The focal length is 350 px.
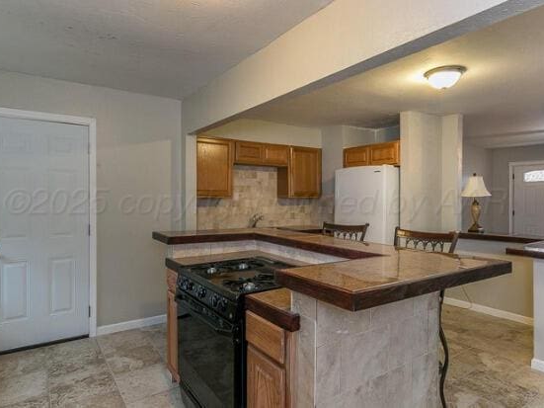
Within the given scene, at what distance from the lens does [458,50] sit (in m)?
2.49

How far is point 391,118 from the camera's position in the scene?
445 centimetres

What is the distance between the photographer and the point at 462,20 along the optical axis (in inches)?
49.9

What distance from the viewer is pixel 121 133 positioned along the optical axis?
3.35 metres

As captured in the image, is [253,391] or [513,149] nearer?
[253,391]

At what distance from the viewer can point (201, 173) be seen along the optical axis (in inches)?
153

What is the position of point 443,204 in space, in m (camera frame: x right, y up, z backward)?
(2.11, 0.00, -4.38)

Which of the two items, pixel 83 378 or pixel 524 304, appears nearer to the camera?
pixel 83 378

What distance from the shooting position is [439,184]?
438 cm

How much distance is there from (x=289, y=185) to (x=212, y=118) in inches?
72.6

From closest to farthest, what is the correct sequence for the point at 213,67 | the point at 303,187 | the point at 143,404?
the point at 143,404 < the point at 213,67 < the point at 303,187

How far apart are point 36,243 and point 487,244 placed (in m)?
4.51

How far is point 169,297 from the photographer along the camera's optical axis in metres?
2.39

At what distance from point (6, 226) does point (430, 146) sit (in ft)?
14.8

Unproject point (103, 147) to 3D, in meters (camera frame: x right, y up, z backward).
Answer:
(-1.63, 0.54, -3.25)

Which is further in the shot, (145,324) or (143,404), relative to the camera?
(145,324)

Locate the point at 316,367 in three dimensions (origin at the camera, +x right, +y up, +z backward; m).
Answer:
(0.15, -0.56, -1.18)

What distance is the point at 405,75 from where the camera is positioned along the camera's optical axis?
294 cm

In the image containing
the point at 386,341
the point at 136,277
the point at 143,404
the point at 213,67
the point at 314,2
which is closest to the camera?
the point at 386,341

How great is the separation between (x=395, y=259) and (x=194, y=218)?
249 centimetres

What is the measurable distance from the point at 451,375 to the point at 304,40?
8.30 feet

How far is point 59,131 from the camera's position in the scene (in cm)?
305

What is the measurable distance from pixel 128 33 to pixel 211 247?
1567 mm
